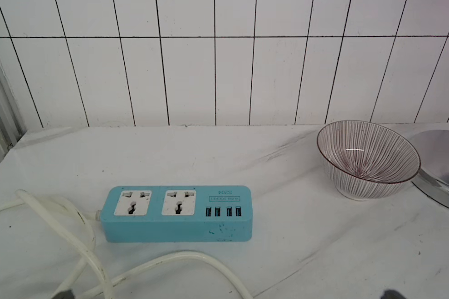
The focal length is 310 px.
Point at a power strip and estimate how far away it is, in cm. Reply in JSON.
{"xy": [147, 212], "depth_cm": 30.9}
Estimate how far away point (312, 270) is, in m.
0.297
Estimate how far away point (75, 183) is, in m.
0.384
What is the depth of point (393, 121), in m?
0.506
